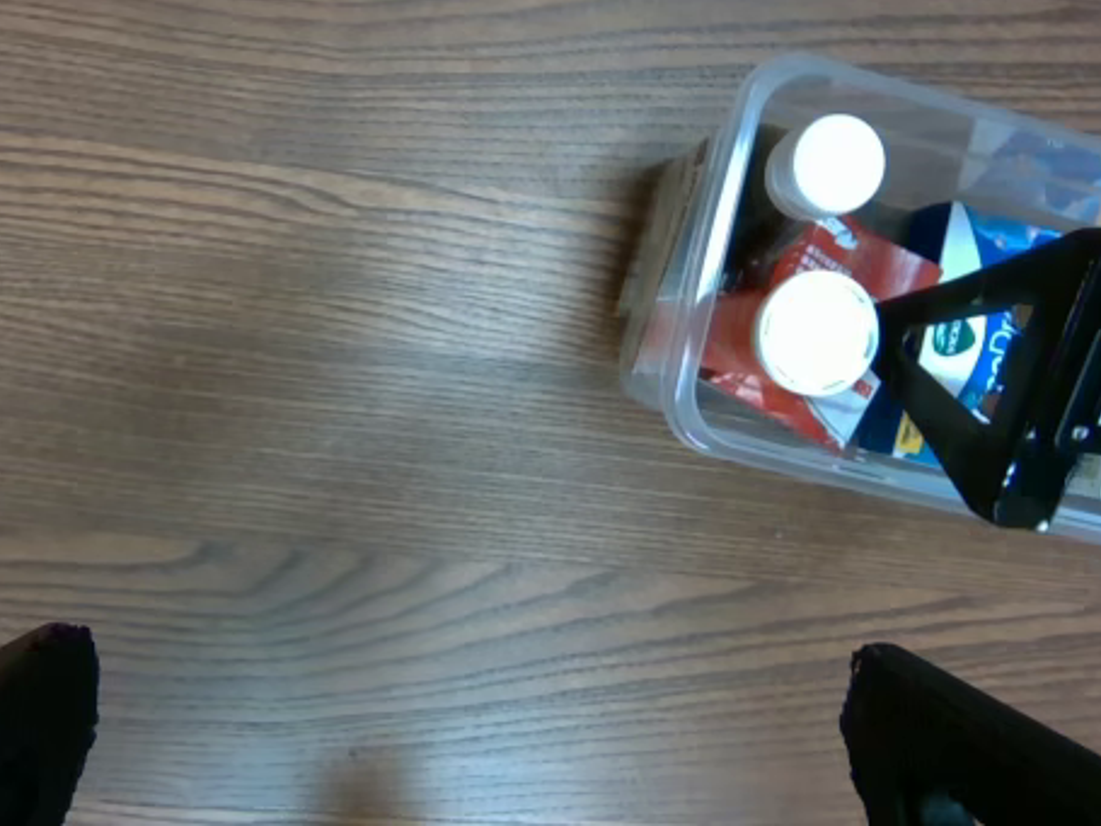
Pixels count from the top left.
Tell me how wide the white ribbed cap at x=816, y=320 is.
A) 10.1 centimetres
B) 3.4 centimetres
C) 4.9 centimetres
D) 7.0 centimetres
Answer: B
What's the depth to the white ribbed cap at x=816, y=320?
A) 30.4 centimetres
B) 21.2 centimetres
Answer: B
